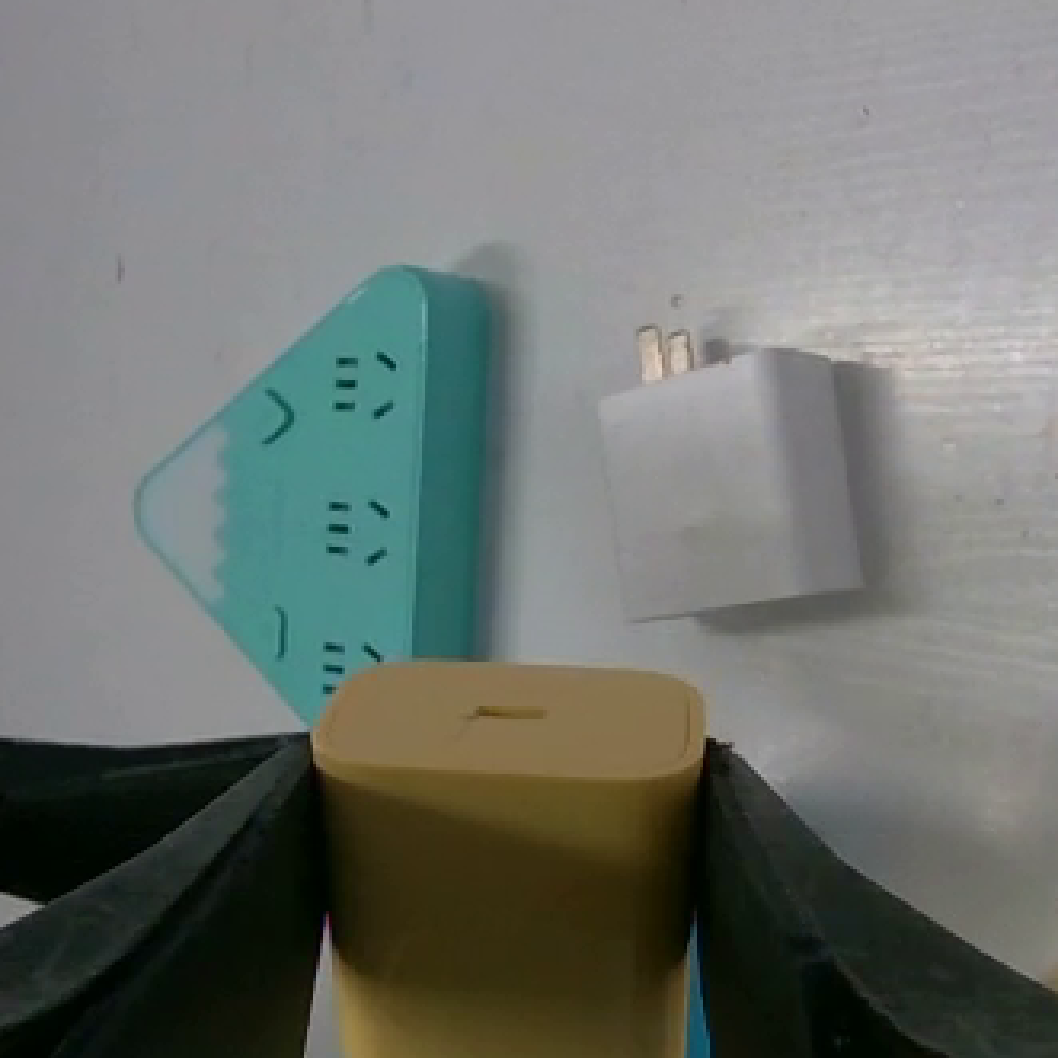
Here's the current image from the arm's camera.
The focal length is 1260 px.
1. If you stuck a marker halfway between the plug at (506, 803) and the white charger, which side of the marker would the white charger be on, right or left?
Right
2. If the photo were rotated 180 degrees, would the plug be to the left or right of the white charger?
Right
3. Is the claim 'the plug is nearer the camera than the white charger' false?
No
4. If you spun the picture half a turn, which of the plug or the white charger would sit lower in the frame?
The white charger
